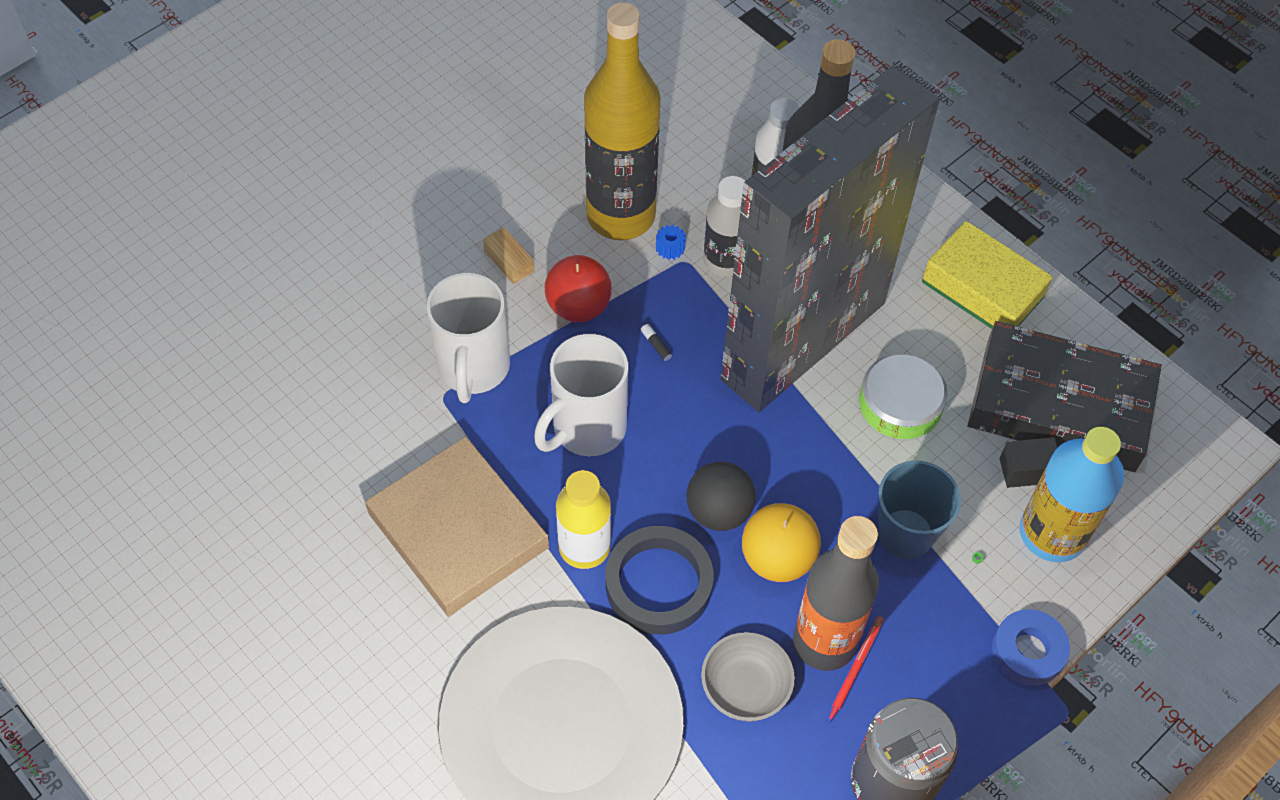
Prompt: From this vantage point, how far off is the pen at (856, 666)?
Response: I'd say 145 centimetres.

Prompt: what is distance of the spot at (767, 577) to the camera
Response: Estimated at 147 centimetres.

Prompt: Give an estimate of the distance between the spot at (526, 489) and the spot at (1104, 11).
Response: Straight line: 166 centimetres.

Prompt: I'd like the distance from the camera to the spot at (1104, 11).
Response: Approximately 272 centimetres.

